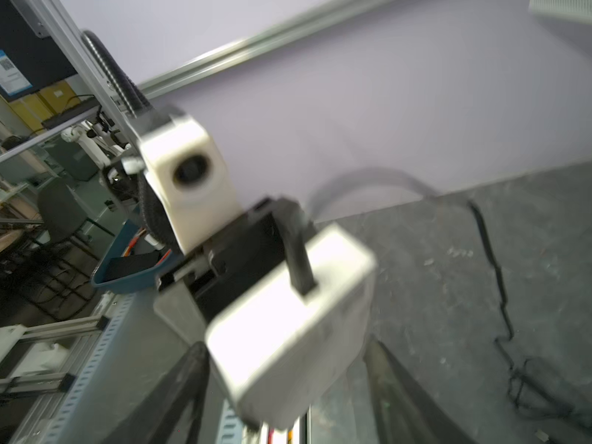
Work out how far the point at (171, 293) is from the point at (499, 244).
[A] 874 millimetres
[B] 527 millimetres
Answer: B
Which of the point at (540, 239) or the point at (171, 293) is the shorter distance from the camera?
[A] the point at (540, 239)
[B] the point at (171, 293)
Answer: B
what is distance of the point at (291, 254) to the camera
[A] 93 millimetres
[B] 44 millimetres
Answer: A
